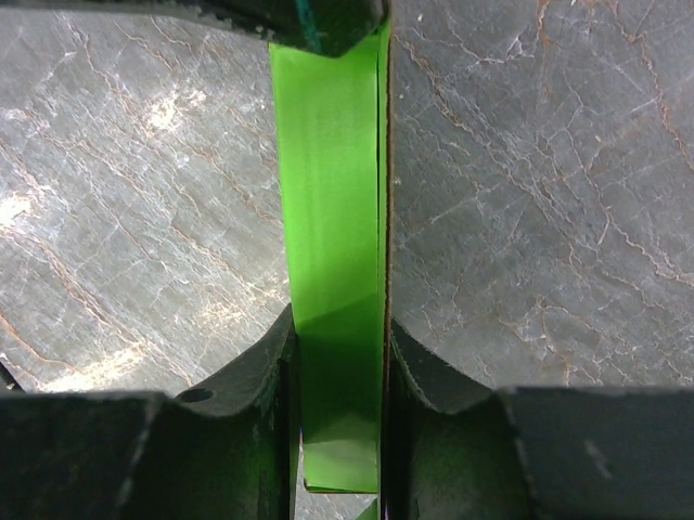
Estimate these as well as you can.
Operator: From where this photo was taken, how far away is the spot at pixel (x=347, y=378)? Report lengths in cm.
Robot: approximately 11.3 cm
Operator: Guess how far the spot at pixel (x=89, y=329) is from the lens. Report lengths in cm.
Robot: approximately 20.6 cm
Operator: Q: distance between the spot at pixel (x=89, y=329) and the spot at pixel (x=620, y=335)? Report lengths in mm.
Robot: approximately 254 mm
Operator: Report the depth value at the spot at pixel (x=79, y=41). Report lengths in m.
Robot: approximately 0.169 m
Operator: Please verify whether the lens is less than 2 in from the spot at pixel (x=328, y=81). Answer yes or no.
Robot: no
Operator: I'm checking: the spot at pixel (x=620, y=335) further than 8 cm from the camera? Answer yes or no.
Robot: yes
